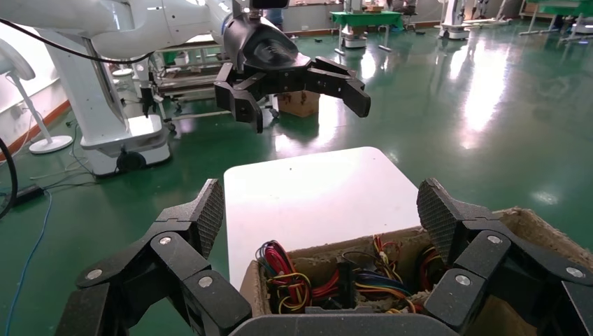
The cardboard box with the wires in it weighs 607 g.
Tell me the distance from the viewpoint to pixel <357, 139>. [meters] Round it.
Answer:
Roughly 2.6 m
Report the point-to-point distance between the table at <315, 188> and pixel <357, 139>. [meters] Round it.
Answer:
Roughly 1.7 m
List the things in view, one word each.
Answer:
Robot, gripper, box, wires, table, floor
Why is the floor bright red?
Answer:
It isn't; the floor is green.
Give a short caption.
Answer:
Robot grippers near a box of wires
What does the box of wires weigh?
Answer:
607 g
